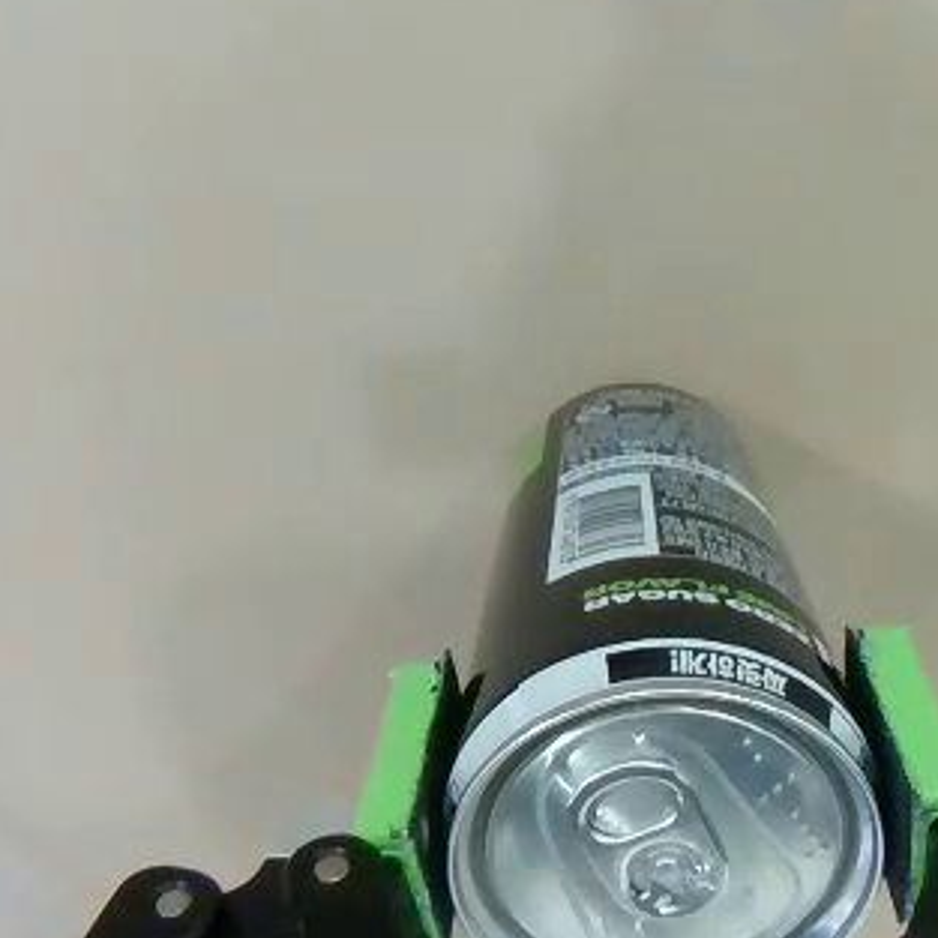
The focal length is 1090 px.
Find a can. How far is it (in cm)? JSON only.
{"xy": [663, 822], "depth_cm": 11.0}
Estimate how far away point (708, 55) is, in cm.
23.5
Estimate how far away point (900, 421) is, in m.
0.257
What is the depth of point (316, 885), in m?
0.098
